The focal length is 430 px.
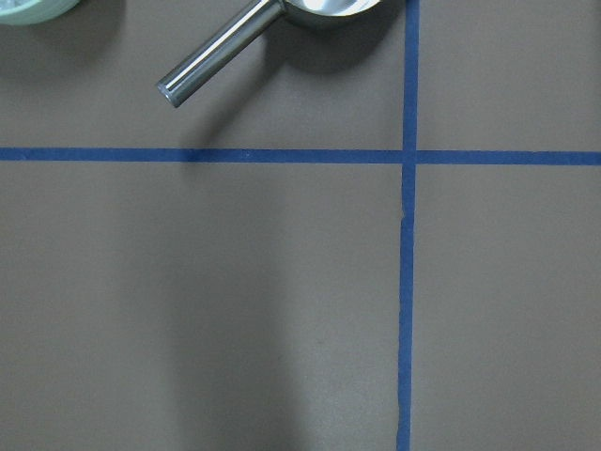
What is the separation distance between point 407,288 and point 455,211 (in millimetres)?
66

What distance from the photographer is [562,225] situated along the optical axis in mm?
313

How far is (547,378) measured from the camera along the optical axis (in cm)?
31.7

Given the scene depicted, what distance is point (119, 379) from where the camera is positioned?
329 millimetres

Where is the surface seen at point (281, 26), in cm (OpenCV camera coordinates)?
(-1.5, -14.3, 31.5)

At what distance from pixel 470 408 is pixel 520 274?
4.12 inches

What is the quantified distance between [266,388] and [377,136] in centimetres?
20.4

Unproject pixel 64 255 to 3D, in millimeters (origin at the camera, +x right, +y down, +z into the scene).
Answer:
(-179, 23, 328)

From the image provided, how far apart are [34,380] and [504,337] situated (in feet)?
1.168

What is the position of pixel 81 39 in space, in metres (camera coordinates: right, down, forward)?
(-0.163, -0.136, 0.321)

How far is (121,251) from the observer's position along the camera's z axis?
12.83 inches

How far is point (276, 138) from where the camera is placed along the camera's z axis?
31.8 cm

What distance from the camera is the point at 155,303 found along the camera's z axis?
0.326m

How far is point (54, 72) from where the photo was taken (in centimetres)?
32.3

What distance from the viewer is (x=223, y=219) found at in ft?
1.056

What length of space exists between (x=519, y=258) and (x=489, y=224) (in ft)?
0.109

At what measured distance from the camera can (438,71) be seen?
31.2 centimetres

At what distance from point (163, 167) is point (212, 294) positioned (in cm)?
10.1
